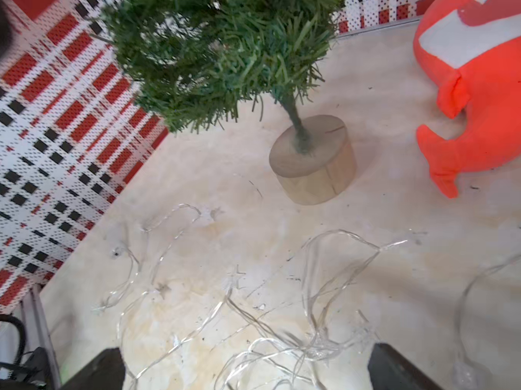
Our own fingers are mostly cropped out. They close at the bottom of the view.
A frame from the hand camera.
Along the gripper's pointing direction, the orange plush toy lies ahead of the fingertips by 18.8 cm.
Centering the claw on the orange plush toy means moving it 21.3 cm to the right and 10.5 cm up.
